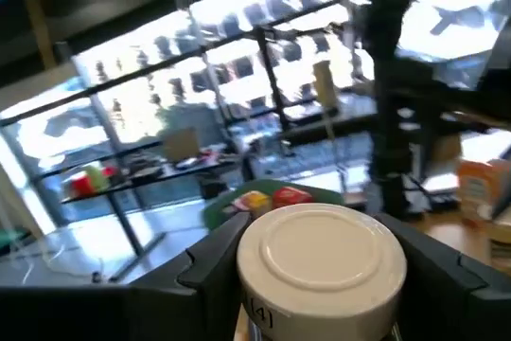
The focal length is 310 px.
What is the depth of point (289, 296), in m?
0.071
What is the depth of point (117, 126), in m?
3.727
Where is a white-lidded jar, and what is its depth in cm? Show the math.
Pixel: (322, 260)
Edge pixels: (238, 271), (406, 271)
Size in the image = 406 − 238 = 168 px
Physical size ≈ 4.2 cm
Distance from the camera = focal length × physical size ÷ size in the image = 310 × 4.2 ÷ 168 = 7.8 cm
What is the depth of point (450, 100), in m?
0.259
